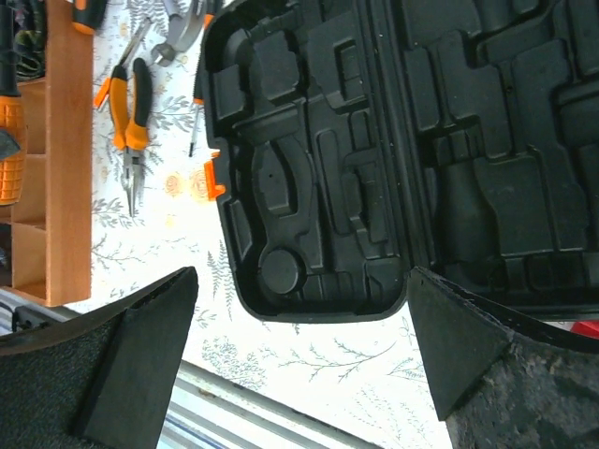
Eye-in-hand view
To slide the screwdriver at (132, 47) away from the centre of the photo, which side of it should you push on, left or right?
right
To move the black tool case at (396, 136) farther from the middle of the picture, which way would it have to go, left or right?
right
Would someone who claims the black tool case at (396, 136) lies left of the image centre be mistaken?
yes
